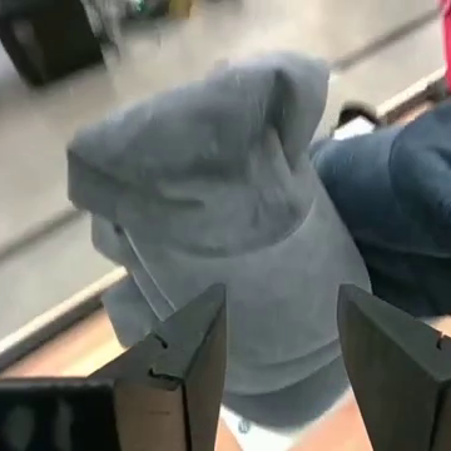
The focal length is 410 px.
Would you say the grey hat at (218, 238) is left or right of the gripper?
Answer: left
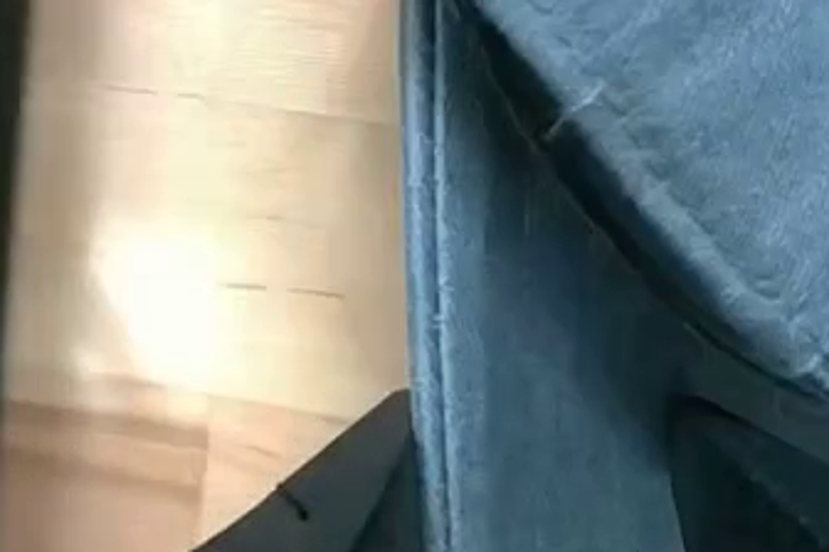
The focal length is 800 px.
Would you say the crown at (808, 62) is left or right of the gripper?
Answer: right
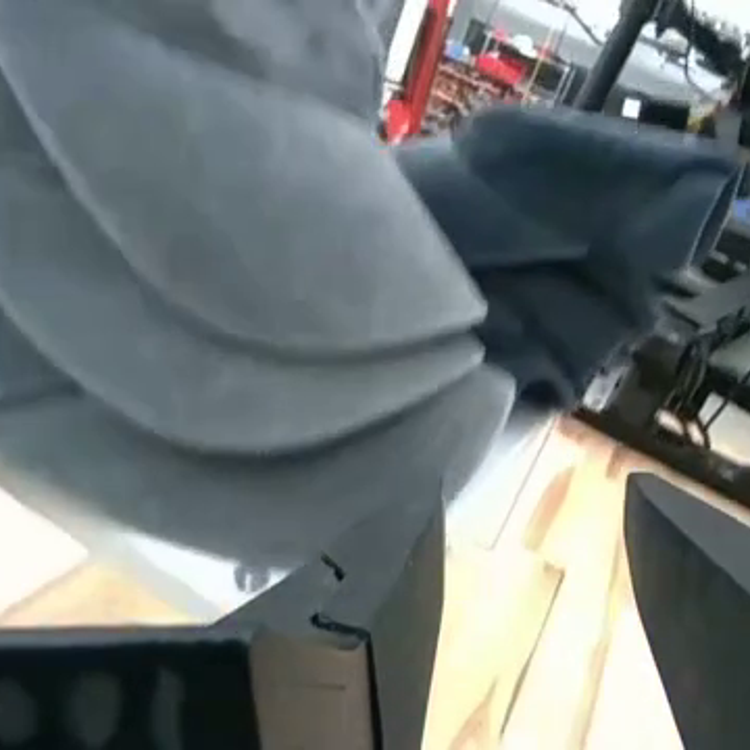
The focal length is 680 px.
Would you say the grey cap at (221, 271) is left or right of the gripper?
Answer: left
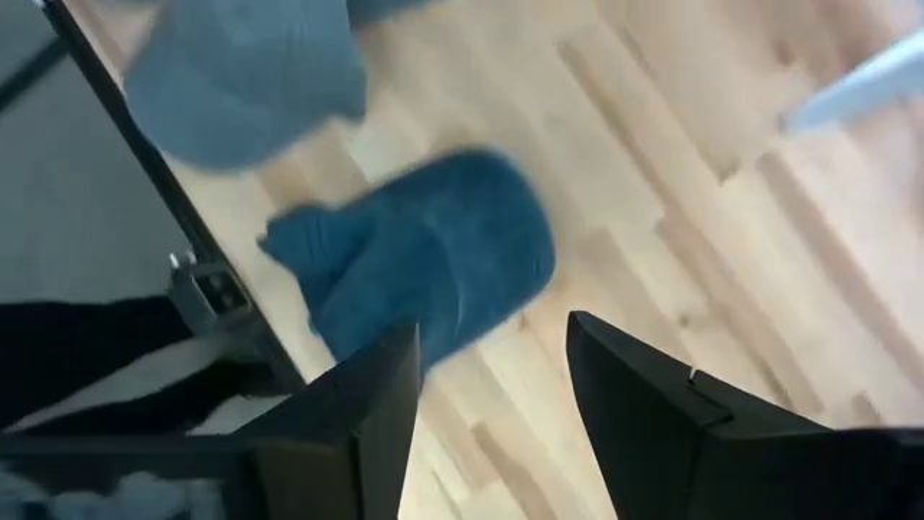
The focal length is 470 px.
Would you say the dark blue beanie is left or right of the gripper?
Answer: left
